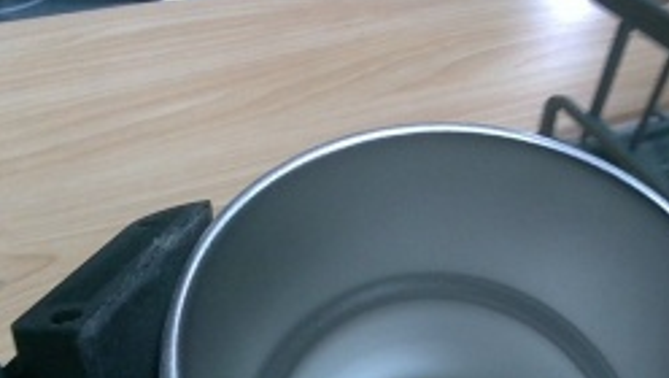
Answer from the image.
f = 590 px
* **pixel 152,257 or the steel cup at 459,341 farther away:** the steel cup at 459,341
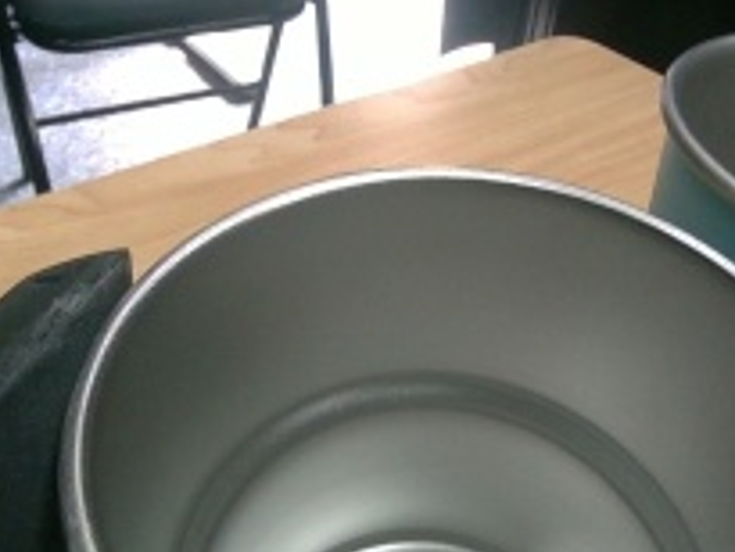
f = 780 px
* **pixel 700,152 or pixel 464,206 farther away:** pixel 700,152
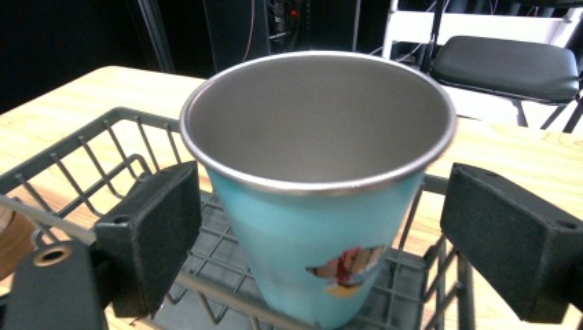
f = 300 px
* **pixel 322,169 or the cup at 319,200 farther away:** pixel 322,169
